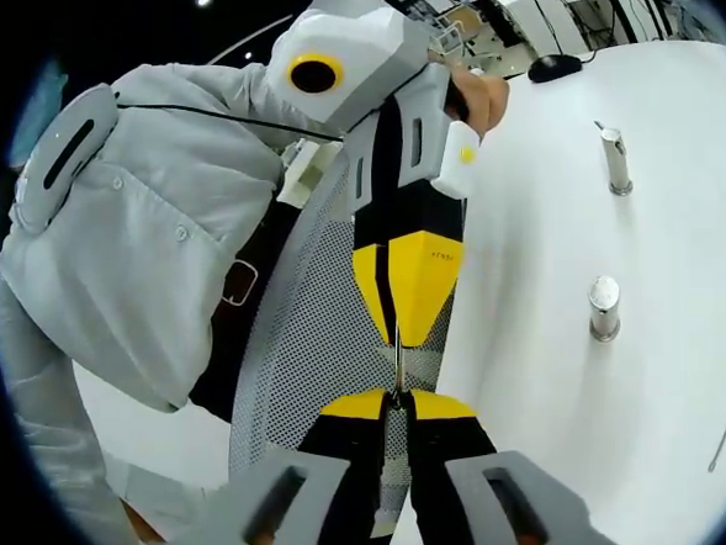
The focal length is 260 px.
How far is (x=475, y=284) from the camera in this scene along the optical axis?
0.786 ft

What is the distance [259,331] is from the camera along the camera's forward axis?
235mm

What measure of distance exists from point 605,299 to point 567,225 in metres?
0.124

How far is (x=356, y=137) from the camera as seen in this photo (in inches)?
5.21

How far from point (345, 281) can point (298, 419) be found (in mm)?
145

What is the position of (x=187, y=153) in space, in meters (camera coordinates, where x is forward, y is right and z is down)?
(0.204, -0.184, -0.123)

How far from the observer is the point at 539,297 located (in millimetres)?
180

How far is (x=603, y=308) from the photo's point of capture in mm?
89

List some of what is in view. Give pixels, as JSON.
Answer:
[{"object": "cotter pin", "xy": [396, 358]}]

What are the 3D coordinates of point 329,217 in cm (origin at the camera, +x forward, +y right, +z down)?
(28.2, -3.7, -6.0)

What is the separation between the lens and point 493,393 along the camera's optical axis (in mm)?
172

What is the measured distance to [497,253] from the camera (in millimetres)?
235

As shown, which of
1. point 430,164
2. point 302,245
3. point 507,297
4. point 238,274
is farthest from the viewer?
point 302,245

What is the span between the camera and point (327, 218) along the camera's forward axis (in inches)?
11.08

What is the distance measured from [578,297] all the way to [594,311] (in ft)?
0.205

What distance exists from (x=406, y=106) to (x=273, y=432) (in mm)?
255

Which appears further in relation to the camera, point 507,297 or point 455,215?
point 507,297

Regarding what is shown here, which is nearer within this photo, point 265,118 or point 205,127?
point 205,127
